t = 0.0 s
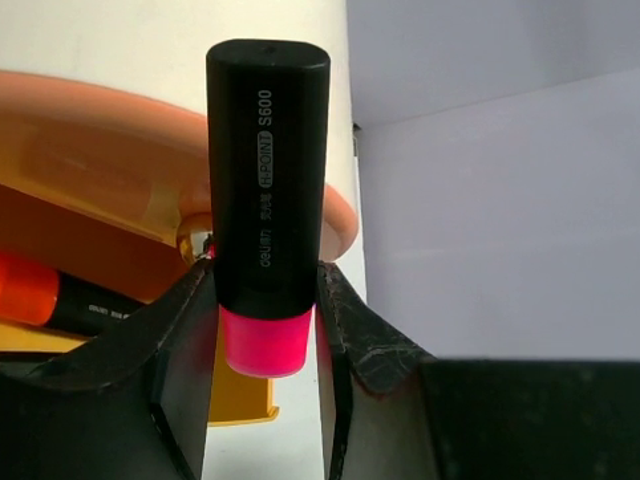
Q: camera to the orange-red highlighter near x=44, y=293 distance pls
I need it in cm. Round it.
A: About 23 centimetres
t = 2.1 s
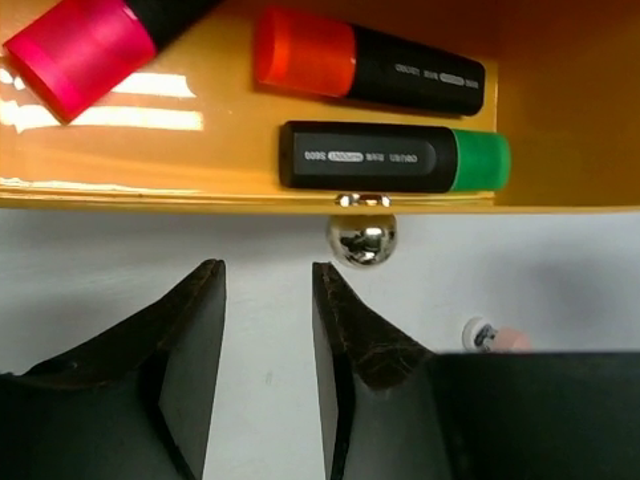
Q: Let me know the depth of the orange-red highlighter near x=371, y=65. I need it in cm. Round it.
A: About 19 centimetres
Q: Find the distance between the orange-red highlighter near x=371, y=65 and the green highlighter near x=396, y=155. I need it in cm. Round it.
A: About 3 centimetres
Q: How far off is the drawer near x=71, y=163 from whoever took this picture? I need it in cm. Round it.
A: About 16 centimetres
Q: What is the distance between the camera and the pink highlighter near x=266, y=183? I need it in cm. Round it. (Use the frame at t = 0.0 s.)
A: About 11 centimetres
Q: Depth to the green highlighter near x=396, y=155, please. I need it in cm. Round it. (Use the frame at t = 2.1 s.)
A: About 20 centimetres
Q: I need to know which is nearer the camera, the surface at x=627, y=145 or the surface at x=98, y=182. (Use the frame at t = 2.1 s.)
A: The surface at x=98, y=182
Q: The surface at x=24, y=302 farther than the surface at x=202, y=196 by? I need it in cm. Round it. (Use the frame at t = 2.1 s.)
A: About 6 centimetres
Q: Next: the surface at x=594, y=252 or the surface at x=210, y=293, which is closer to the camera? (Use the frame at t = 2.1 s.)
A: The surface at x=210, y=293
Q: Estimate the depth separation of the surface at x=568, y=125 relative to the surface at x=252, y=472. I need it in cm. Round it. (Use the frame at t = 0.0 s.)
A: About 28 centimetres
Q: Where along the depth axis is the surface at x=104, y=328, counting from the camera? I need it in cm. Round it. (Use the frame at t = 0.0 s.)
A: About 26 centimetres
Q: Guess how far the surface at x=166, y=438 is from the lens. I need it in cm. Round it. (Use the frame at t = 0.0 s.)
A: About 9 centimetres
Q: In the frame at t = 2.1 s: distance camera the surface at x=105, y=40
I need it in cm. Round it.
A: About 14 centimetres
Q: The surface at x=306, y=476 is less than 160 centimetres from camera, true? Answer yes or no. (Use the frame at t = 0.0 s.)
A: Yes
